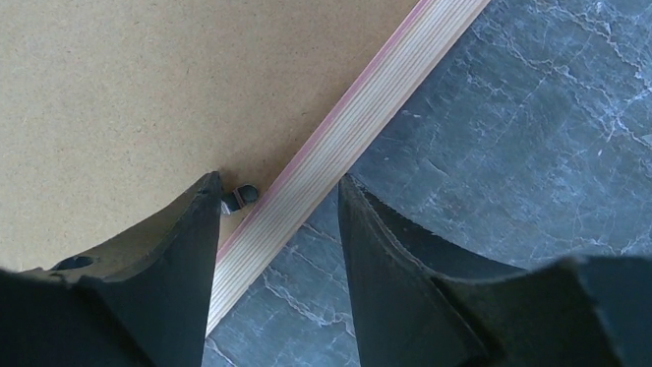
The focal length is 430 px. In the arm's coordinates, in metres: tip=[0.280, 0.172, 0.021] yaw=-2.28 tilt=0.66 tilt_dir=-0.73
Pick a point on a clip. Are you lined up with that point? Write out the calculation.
Clip: at (242, 196)
Spot straight below the gripper: (279, 174)
Gap right in the image ≈ -0.013 m
Gap up in the image ≈ -0.009 m
Image right, in the arm's axes = (cos(yaw), sin(yaw)) = (cos(-2.28), sin(-2.28)) = (-0.651, -0.759)
Image up, in the arm's axes = (-sin(yaw), cos(yaw)) = (0.759, -0.651)
Move = gap right × image right + gap up × image up = -0.013 × (-0.651, -0.759) + (-0.009) × (0.759, -0.651) = (0.002, 0.016) m
Target = tip + move = (0.280, 0.172) + (0.002, 0.016) = (0.282, 0.188) m
Length of the move = √(0.002² + 0.016²) = 0.016 m
Lined up (within 0.02 m)? 0.016 < 0.02, so yes
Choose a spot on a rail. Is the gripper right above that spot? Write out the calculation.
Rail: at (420, 51)
Spot straight below the gripper: (279, 174)
Gap right in the image ≈ 0.049 m
Gap up in the image ≈ 0.044 m
Image right, in the arm's axes = (cos(yaw), sin(yaw)) = (cos(-2.28), sin(-2.28)) = (-0.651, -0.759)
Image up, in the arm's axes = (-sin(yaw), cos(yaw)) = (0.759, -0.651)
Move = gap right × image right + gap up × image up = 0.049 × (-0.651, -0.759) + 0.044 × (0.759, -0.651) = (0.001, -0.066) m
Target = tip + move = (0.280, 0.172) + (0.001, -0.066) = (0.281, 0.106) m
Length of the move = √(0.001² + (-0.066)²) = 0.066 m
Lined up (within 0.02 m)? 0.066 ≥ 0.02, so no
